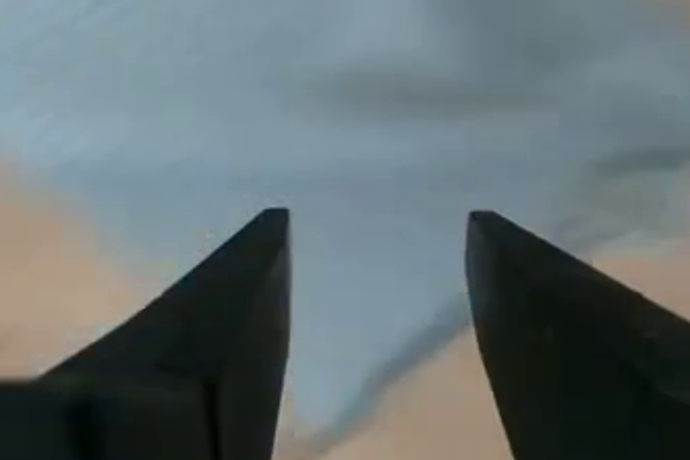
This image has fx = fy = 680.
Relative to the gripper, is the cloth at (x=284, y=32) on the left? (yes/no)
yes

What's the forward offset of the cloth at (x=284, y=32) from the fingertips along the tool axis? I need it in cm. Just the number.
12.6

